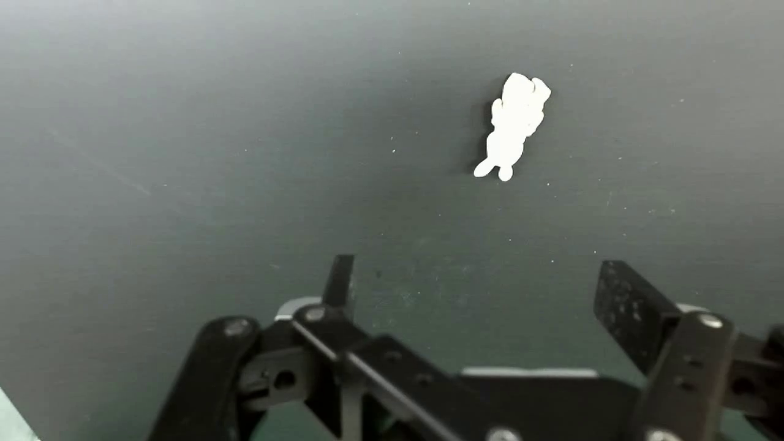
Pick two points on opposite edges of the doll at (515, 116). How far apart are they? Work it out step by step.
Real size ≈ 9.3 cm
Edge pixels: (498, 177), (527, 78)
Size in pixels = √((527 - 498)² + (177 - 78)²) = 103 px
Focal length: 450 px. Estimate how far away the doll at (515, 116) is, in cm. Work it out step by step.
Depth = focal length · real size / size in pixels = 450 · 9.3 / 103 = 40.6 cm
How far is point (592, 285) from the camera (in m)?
0.511
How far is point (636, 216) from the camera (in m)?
0.467
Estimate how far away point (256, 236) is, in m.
0.490
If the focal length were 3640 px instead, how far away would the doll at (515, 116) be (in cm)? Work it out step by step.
Depth = focal length · real size / size in pixels = 3640 · 9.3 / 103 = 328.7 cm
